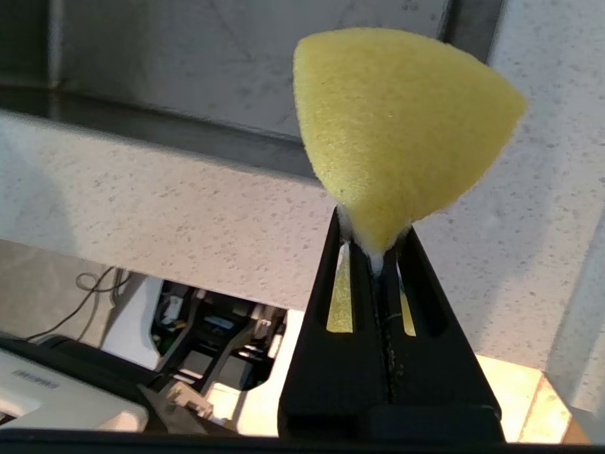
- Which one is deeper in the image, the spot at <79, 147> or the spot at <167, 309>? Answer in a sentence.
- Between the spot at <167, 309> and the spot at <79, 147>, the object deeper in the scene is the spot at <167, 309>.
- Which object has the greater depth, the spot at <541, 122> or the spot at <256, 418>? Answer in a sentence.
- Comparing the spot at <541, 122> with the spot at <256, 418>, the object at greater depth is the spot at <256, 418>.
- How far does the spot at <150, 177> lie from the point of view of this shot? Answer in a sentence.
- The distance between the camera and the spot at <150, 177> comes out to 12.6 inches.
